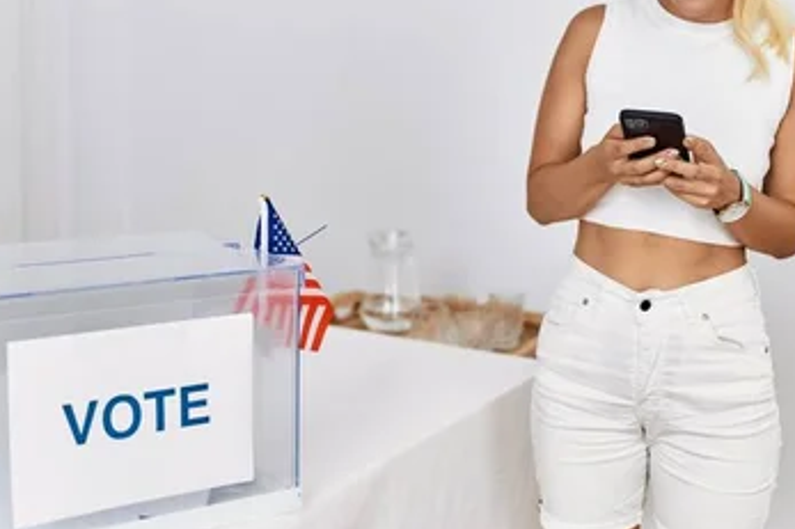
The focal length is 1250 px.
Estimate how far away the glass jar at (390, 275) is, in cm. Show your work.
Endpoints: (399, 229), (387, 333)
True size ≈ 22.1 cm
Size in the image = √((399 − 387)² + (333 − 229)²) = 105 px
Distance from the camera = focal length × true size / size in the image = 1250 × 22.1 / 105 = 263.1 cm
